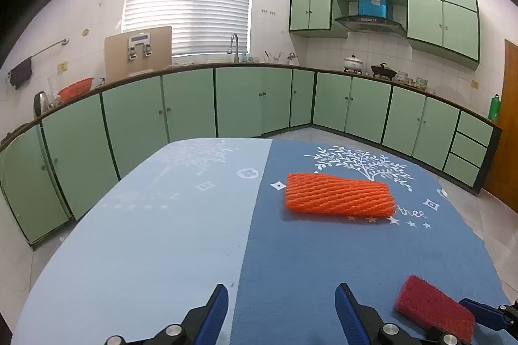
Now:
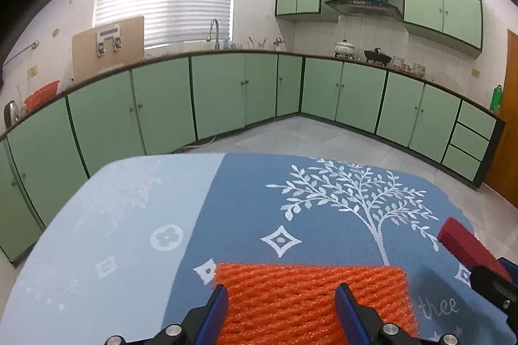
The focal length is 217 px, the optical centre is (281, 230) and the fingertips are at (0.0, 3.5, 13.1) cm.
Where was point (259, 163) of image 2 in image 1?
[296, 145]
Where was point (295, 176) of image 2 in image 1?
[320, 152]
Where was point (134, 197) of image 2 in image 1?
[213, 157]
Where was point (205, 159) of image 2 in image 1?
[258, 141]
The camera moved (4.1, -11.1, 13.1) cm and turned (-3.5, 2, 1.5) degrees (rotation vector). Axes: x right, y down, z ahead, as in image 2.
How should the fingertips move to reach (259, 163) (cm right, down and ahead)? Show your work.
In image 1: (296, 145)
Lens distortion: too large to triangulate
Depth by eye ≈ 27.7 cm
Right of the camera ≈ -3.0 cm
Down from the camera ≈ -9.0 cm
From the fingertips = (right, down, depth) − fingertips = (-3.0, -9.0, 27.7) − (0.0, 3.5, 13.1) = (-3.0, -12.5, 14.6) cm
If I closed now, would that point be between the fingertips? no
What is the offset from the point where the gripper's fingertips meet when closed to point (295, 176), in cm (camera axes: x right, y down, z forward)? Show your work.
In image 1: (320, 152)
Lens distortion: too large to triangulate
Depth by eye ≈ 25.7 cm
Right of the camera ≈ 1.7 cm
Down from the camera ≈ -6.6 cm
From the fingertips = (right, down, depth) − fingertips = (1.7, -6.6, 25.7) − (0.0, 3.5, 13.1) = (1.7, -10.1, 12.6) cm
If I closed now, would that point be between the fingertips? no
